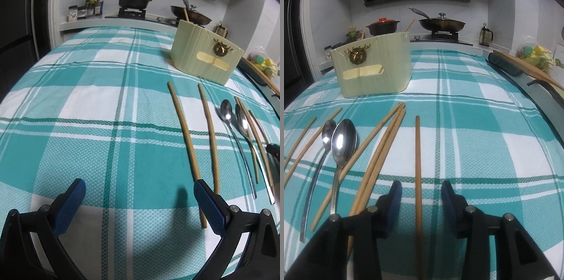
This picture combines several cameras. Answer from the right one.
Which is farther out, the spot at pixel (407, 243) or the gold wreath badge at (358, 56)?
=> The gold wreath badge at (358, 56)
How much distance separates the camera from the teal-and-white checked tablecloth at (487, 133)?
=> 172 mm
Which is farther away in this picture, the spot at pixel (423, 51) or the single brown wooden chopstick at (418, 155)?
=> The spot at pixel (423, 51)
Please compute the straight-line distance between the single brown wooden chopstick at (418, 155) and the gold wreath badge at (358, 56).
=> 210 mm
